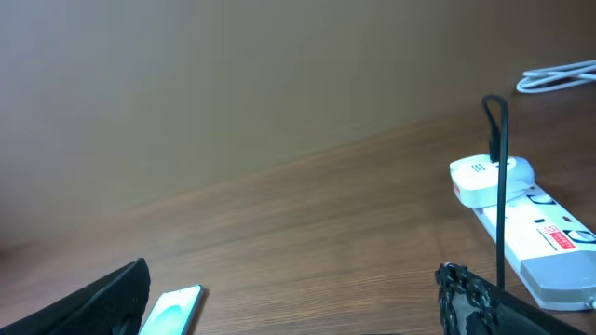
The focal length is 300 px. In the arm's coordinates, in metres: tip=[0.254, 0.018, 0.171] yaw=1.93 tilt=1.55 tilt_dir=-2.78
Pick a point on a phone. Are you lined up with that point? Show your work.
Phone: pixel (170, 317)
Going straight down, the gripper lands: below the picture
Gap right in the picture ≈ -0.225 m
Gap up in the picture ≈ 0.172 m
Picture right, in the arm's axes = (cos(yaw), sin(yaw)) = (cos(1.93), sin(1.93)) = (-0.352, 0.936)
Picture up, in the arm's axes = (-sin(yaw), cos(yaw)) = (-0.936, -0.352)
Move = gap right × picture right + gap up × picture up = -0.225 × (-0.352, 0.936) + 0.172 × (-0.936, -0.352) = (-0.082, -0.271) m
Goal = tip + move = (0.254, 0.018) + (-0.082, -0.271) = (0.172, -0.253) m
Length of the move = √((-0.082)² + (-0.271)²) = 0.283 m
Lined up (within 0.02 m)? 0.283 ≥ 0.02, so no
